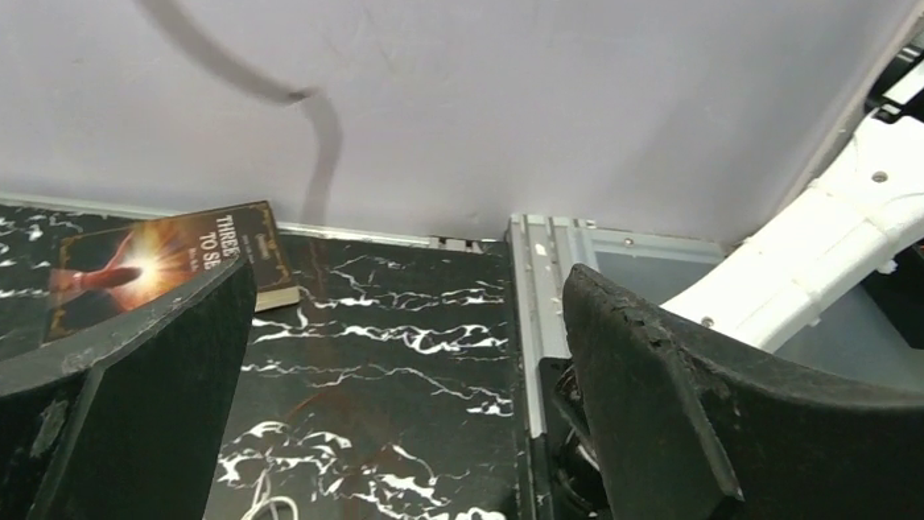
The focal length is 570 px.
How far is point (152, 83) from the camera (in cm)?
54.6
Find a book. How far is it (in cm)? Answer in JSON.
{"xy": [126, 263], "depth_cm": 53.6}
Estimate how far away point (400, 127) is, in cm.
56.3
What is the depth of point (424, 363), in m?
0.49
